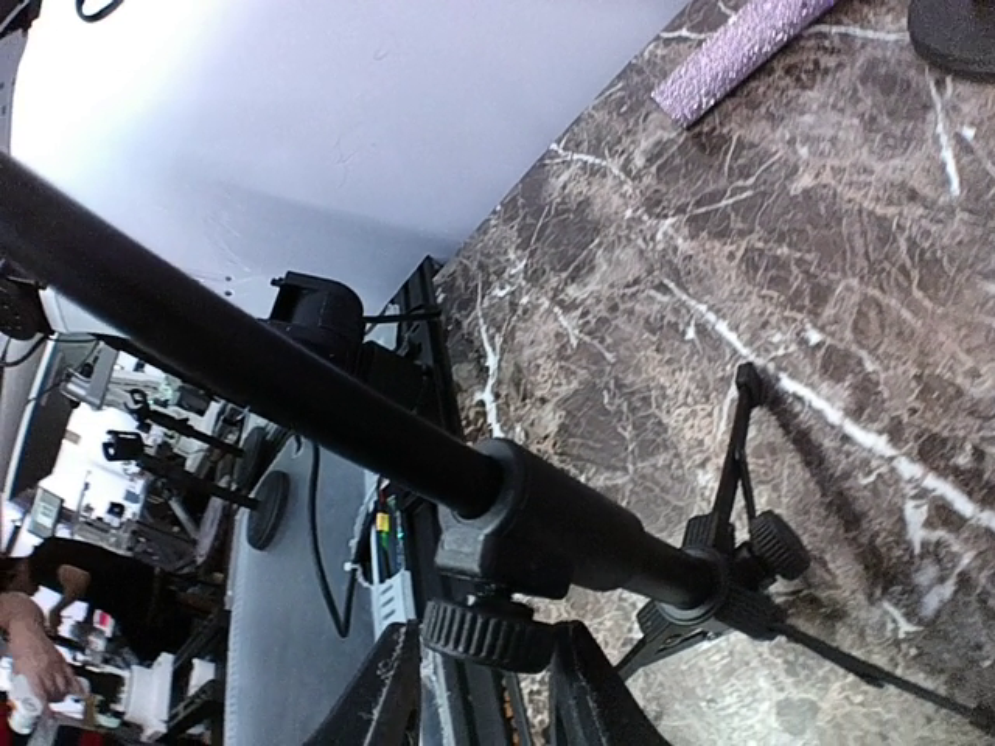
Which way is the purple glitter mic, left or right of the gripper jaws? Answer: right
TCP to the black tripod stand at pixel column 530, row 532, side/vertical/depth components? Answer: right: 0.01 metres, up: 0.03 metres, back: 0.00 metres
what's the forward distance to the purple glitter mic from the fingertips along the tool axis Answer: 0.28 metres
